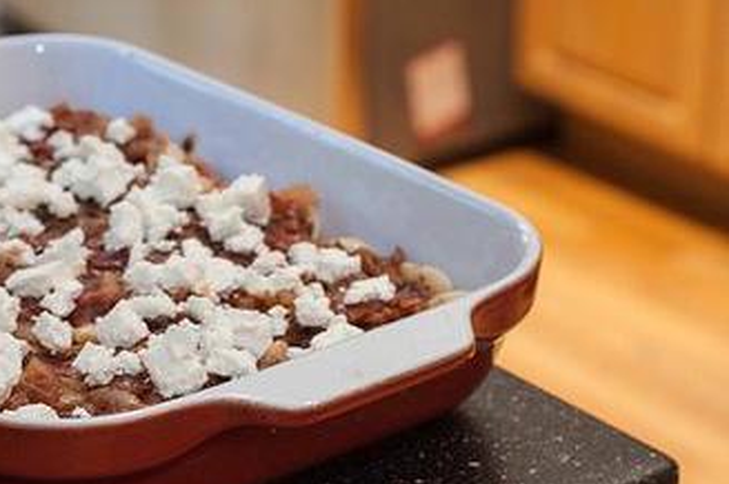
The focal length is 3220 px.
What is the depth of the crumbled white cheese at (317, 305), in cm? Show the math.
Opposite edges: (315, 283), (314, 327)
Real span ≈ 2.3 cm
Span in pixels = sqrt((315 - 314)^2 + (327 - 283)^2) = 44 px
Distance from the camera = focal length * real span / span in pixels = 3220 * 2.3 / 44 = 168.3 cm
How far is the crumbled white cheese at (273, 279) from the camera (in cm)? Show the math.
Opposite edges: (242, 284), (301, 279)
Real span ≈ 3.1 cm
Span in pixels = sqrt((301 - 242)^2 + (284 - 279)^2) = 59 px
Distance from the camera = focal length * real span / span in pixels = 3220 * 3.1 / 59 = 169.2 cm
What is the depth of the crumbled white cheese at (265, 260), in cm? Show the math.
Opposite edges: (249, 265), (286, 265)
Real span ≈ 1.9 cm
Span in pixels = 286 - 249 = 37 px
Distance from the camera = focal length * real span / span in pixels = 3220 * 1.9 / 37 = 165.4 cm
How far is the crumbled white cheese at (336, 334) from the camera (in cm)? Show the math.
Opposite edges: (309, 347), (360, 328)
Real span ≈ 2.7 cm
Span in pixels = sqrt((360 - 309)^2 + (347 - 328)^2) = 54 px
Distance from the camera = focal length * real span / span in pixels = 3220 * 2.7 / 54 = 161.0 cm
